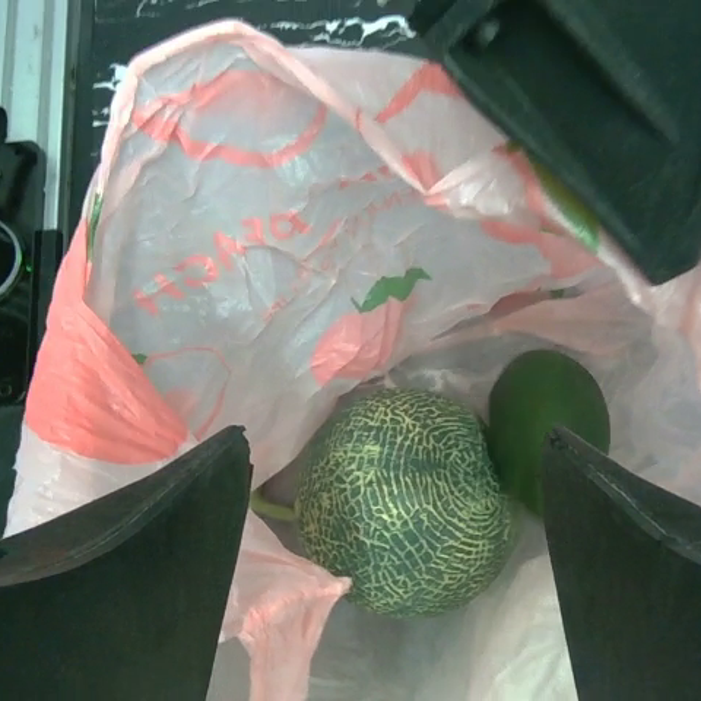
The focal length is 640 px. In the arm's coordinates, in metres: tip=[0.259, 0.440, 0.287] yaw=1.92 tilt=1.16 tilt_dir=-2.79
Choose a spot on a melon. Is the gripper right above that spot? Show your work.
Melon: pixel (406, 526)
Going straight down, the gripper lands at: (395, 488)
Gap right in the image ≈ 0.005 m
Gap up in the image ≈ -0.017 m
Image right, in the arm's axes = (cos(yaw), sin(yaw)) = (cos(1.92), sin(1.92)) = (-0.342, 0.940)
Image up, in the arm's axes = (-sin(yaw), cos(yaw)) = (-0.940, -0.342)
Move = gap right × image right + gap up × image up = 0.005 × (-0.342, 0.940) + (-0.017) × (-0.940, -0.342) = (0.014, 0.011) m
Target = tip + move = (0.259, 0.440) + (0.014, 0.011) = (0.273, 0.451) m
Length of the move = √(0.014² + 0.011²) = 0.018 m
Lined up (within 0.02 m)? 0.018 < 0.02, so yes
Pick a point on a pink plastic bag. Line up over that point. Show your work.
Pink plastic bag: pixel (329, 247)
Going straight down, the gripper lands at: (395, 488)
Gap right in the image ≈ -0.025 m
Gap up in the image ≈ 0.088 m
Image right, in the arm's axes = (cos(yaw), sin(yaw)) = (cos(1.92), sin(1.92)) = (-0.342, 0.940)
Image up, in the arm's axes = (-sin(yaw), cos(yaw)) = (-0.940, -0.342)
Move = gap right × image right + gap up × image up = -0.025 × (-0.342, 0.940) + 0.088 × (-0.940, -0.342) = (-0.074, -0.054) m
Target = tip + move = (0.259, 0.440) + (-0.074, -0.054) = (0.185, 0.386) m
Length of the move = √((-0.074)² + (-0.054)²) = 0.092 m
Already lined up (within 0.02 m)? 0.092 ≥ 0.02, so no
